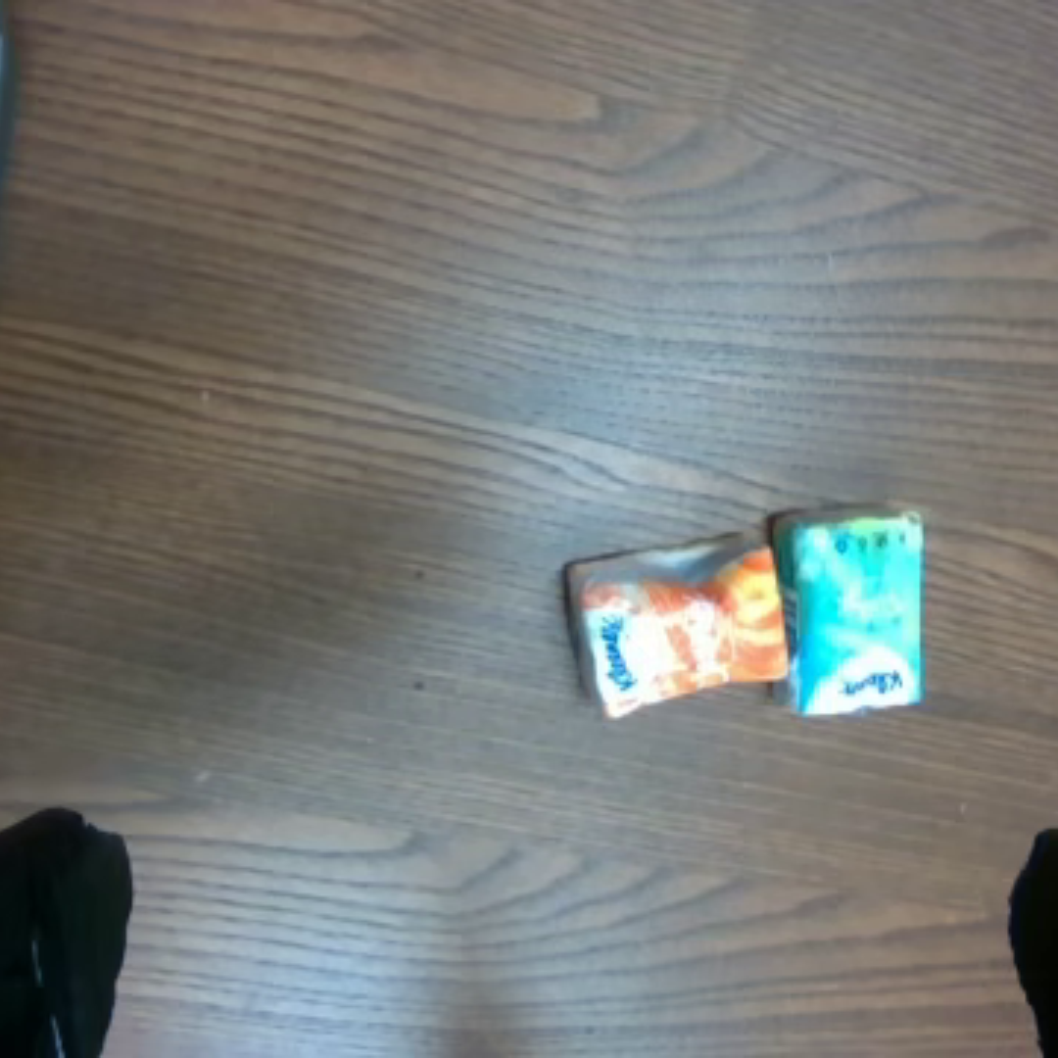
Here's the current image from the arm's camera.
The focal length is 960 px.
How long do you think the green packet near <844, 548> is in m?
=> 0.076 meters
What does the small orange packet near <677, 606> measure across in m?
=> 0.075 meters
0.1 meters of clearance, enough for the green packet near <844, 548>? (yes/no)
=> Yes
